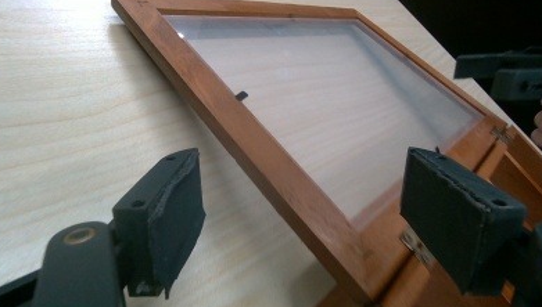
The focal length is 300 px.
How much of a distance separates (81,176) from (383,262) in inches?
4.71

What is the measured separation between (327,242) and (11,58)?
155 mm

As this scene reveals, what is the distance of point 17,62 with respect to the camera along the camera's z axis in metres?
0.133

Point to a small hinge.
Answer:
[416, 245]

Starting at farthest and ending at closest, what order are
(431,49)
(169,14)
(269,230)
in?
1. (431,49)
2. (169,14)
3. (269,230)

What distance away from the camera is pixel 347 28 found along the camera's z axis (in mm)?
316

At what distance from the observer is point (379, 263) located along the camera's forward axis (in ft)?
0.338

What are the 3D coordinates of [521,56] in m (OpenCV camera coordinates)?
(0.247, -0.096, 0.290)

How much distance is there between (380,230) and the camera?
0.342 feet

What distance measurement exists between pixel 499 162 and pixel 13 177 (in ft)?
0.922

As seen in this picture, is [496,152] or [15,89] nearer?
[15,89]

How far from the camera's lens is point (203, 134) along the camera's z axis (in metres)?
0.161

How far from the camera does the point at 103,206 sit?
0.120 meters

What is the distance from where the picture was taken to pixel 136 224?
58 mm

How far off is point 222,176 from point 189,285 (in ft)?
0.176

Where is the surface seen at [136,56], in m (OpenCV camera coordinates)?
(-0.076, -0.055, 0.168)

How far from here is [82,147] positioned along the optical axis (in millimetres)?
127

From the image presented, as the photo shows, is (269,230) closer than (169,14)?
Yes
